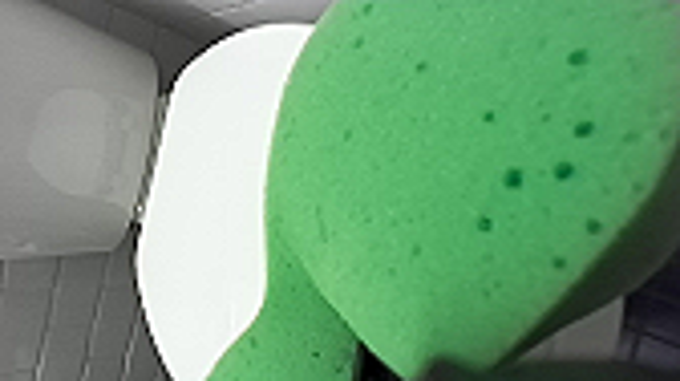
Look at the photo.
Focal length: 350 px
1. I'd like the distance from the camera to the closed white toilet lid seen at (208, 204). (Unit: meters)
0.374 m
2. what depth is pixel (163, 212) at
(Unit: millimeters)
422 mm
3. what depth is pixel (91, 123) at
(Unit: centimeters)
49.7 cm
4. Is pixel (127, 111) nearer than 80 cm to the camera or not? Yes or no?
yes
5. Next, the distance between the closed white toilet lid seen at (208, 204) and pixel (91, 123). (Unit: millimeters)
267 mm
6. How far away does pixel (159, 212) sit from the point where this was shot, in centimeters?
42.7 cm
